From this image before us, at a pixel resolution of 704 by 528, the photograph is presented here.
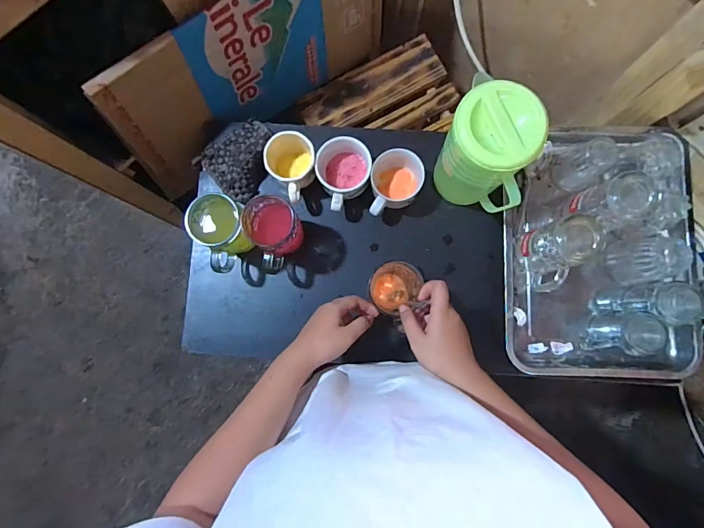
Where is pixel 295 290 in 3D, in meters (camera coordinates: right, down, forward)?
(-0.092, 0.044, 0.662)

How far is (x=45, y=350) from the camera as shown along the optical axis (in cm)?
132.1

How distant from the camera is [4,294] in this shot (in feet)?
4.306

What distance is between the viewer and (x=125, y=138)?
599mm

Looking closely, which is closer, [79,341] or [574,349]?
[574,349]

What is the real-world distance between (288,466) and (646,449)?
4.613ft

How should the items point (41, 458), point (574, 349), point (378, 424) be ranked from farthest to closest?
point (41, 458)
point (574, 349)
point (378, 424)

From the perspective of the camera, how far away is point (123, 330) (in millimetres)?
1343

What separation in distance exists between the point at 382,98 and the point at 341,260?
36.2 centimetres

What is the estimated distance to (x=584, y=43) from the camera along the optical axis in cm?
69.4

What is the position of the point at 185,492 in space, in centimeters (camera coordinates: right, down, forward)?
(-16.0, 22.0, 39.0)

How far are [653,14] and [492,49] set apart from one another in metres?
0.318

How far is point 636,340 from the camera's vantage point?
0.578 meters

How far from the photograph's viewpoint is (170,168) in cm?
85.1

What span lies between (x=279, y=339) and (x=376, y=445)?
14.84 inches

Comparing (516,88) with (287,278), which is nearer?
(516,88)

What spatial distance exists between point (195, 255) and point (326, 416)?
42.1 cm

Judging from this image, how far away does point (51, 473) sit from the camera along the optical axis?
129.2 cm

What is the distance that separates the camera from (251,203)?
0.572 metres

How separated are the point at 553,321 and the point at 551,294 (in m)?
0.042

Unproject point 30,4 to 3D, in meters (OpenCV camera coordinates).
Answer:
(-0.346, -0.279, 0.436)

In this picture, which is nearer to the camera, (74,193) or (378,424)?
(378,424)

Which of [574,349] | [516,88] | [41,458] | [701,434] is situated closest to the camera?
[516,88]
